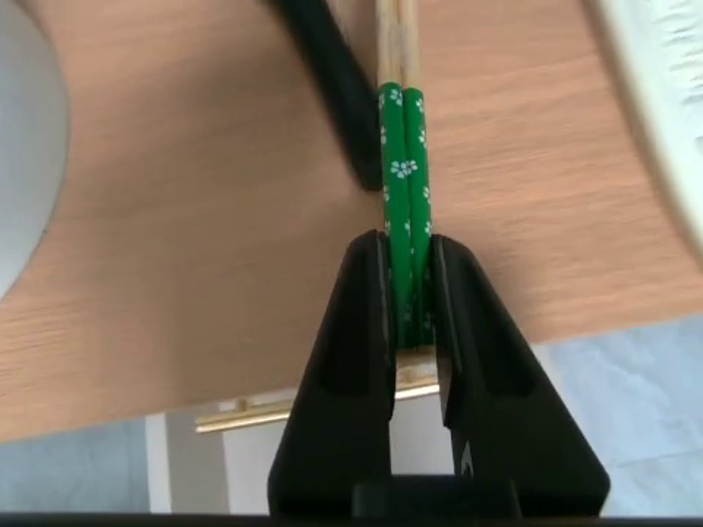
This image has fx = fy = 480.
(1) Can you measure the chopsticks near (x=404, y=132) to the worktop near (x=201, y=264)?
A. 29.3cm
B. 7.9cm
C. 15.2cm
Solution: B
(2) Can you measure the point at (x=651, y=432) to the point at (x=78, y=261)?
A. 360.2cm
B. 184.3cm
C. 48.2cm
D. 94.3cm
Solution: D
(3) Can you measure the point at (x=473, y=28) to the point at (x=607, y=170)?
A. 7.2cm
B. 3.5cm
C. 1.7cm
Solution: A
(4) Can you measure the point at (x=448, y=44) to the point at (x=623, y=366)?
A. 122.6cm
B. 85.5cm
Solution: B
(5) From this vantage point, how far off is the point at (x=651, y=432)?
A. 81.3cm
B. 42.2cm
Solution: A
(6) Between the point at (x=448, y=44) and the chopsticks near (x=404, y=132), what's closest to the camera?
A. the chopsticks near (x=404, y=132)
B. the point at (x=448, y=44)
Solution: A
